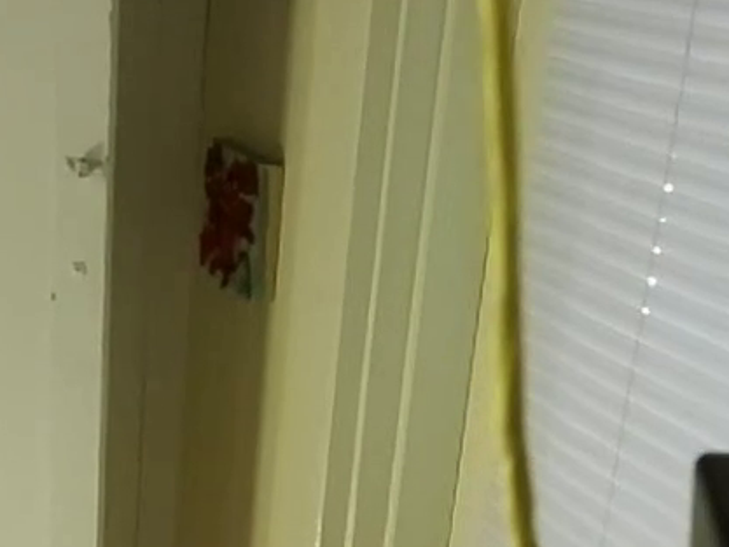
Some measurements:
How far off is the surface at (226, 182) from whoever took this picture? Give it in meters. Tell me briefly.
Somewhere near 1.248 m.

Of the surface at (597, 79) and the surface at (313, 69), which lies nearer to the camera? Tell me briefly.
the surface at (597, 79)

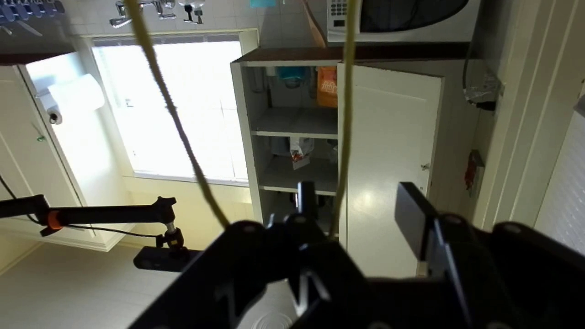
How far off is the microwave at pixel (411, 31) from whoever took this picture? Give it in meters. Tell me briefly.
Somewhere near 1.056 m.

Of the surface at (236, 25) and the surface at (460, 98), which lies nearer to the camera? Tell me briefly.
the surface at (460, 98)

